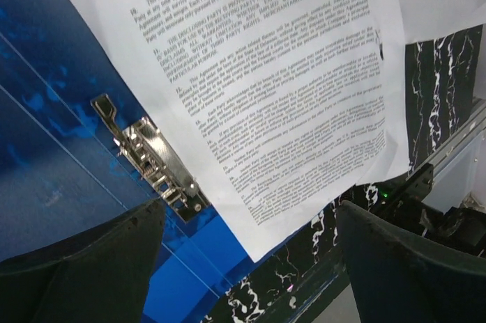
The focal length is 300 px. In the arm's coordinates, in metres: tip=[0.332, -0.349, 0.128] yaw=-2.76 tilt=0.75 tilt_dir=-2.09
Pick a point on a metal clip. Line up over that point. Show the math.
Metal clip: pixel (145, 148)
Going straight down, the gripper lands at: (168, 142)
Gap right in the picture: about -0.018 m
Gap up in the picture: about -0.001 m
Picture right, in the arm's axes = (cos(yaw), sin(yaw)) = (cos(-2.76), sin(-2.76)) = (-0.928, -0.372)
Picture up, in the arm's axes = (-sin(yaw), cos(yaw)) = (0.372, -0.928)
Move = gap right * picture right + gap up * picture up = -0.018 * (-0.928, -0.372) + (-0.001) * (0.372, -0.928) = (0.016, 0.008) m
New position = tip + move = (0.332, -0.349) + (0.016, 0.008) = (0.348, -0.341) m
Distance to move = sqrt(0.016^2 + 0.008^2) = 0.018 m
Lined up before moving (within 0.02 m)? 0.018 < 0.02, so yes
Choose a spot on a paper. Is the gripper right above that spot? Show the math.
Paper: pixel (264, 79)
Going straight down, the gripper lands at: (168, 142)
Gap right in the picture: about 0.087 m
Gap up in the picture: about 0.039 m
Picture right, in the arm's axes = (cos(yaw), sin(yaw)) = (cos(-2.76), sin(-2.76)) = (-0.928, -0.372)
Picture up, in the arm's axes = (-sin(yaw), cos(yaw)) = (0.372, -0.928)
Move = gap right * picture right + gap up * picture up = 0.087 * (-0.928, -0.372) + 0.039 * (0.372, -0.928) = (-0.066, -0.069) m
New position = tip + move = (0.332, -0.349) + (-0.066, -0.069) = (0.266, -0.418) m
Distance to move = sqrt((-0.066)^2 + (-0.069)^2) = 0.095 m
Lined up (within 0.02 m)? 0.095 >= 0.02, so no
